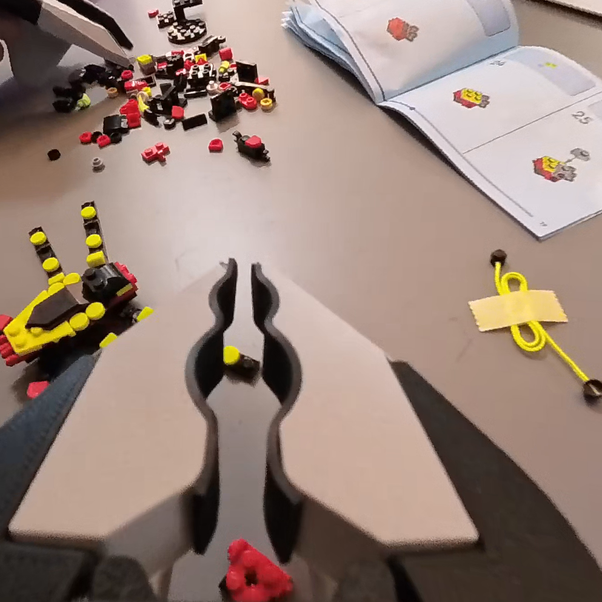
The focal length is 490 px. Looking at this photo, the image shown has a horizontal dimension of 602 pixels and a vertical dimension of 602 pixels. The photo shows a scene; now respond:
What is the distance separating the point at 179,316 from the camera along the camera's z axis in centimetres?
10.4

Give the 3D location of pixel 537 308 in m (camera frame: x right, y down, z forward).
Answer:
(0.094, 0.004, 0.212)

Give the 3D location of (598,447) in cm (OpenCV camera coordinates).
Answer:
(10.0, 5.1, 18.0)

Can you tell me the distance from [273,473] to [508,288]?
0.174 meters

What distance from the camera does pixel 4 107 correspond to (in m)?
0.345

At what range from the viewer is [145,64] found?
349 millimetres

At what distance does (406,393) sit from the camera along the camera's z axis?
0.090 m

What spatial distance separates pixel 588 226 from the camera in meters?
0.240

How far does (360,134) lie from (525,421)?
183 mm

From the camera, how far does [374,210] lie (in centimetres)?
25.6

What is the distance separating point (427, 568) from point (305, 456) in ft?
0.072

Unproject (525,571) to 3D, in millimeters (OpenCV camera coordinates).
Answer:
(27, 34, 63)

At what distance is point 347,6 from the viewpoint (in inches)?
13.15

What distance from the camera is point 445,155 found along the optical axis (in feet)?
0.891

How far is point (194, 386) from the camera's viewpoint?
0.087 m
